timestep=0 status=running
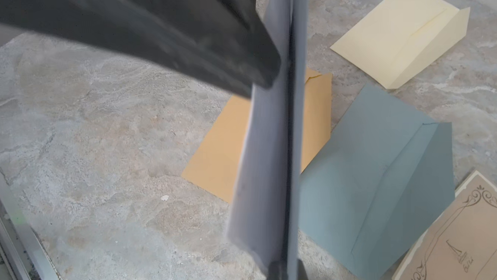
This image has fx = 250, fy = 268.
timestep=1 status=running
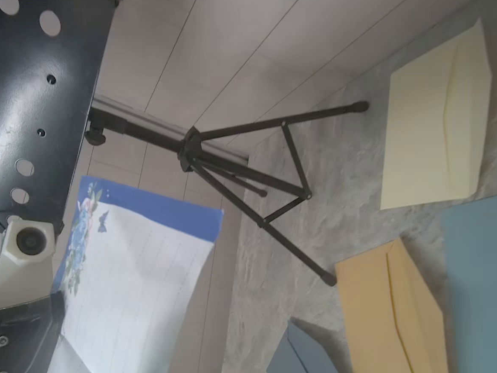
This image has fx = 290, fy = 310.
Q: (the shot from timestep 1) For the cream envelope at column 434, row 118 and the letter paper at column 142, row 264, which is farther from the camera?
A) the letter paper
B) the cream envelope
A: B
